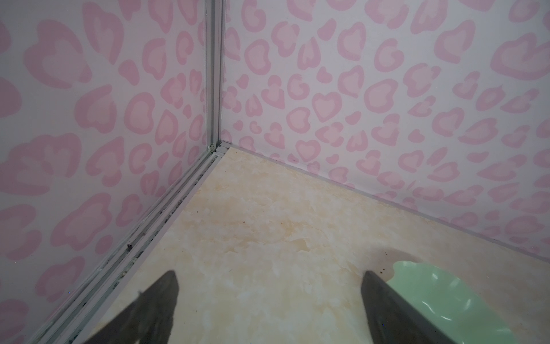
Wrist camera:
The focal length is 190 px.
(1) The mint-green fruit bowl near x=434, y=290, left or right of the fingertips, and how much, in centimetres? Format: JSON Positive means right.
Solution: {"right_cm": 31.4}
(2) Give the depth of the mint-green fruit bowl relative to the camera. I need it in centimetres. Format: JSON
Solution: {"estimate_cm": 36.1}
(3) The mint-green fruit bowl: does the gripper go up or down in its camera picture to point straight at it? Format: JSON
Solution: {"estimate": "down"}
